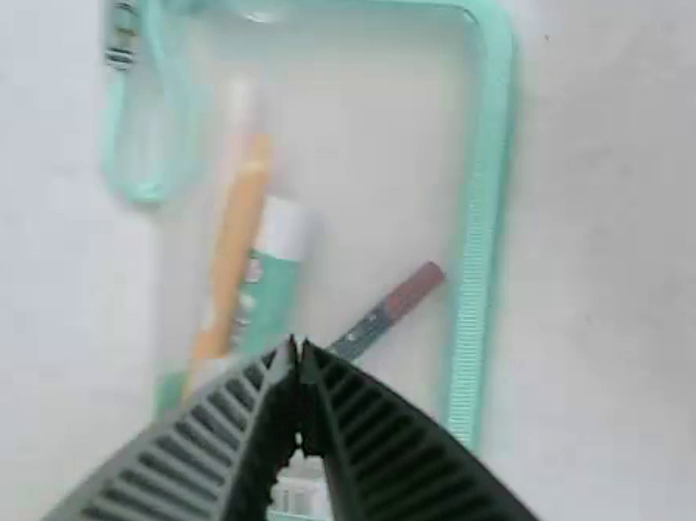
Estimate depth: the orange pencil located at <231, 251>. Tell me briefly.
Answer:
Roughly 29.3 centimetres from the viewpoint.
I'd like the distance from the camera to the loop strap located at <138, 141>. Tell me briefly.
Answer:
It's roughly 30.5 centimetres from the lens.
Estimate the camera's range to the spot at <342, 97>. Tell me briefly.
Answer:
28.2 centimetres or so.
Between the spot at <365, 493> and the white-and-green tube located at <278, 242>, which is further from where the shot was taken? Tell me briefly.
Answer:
Farther: the white-and-green tube located at <278, 242>
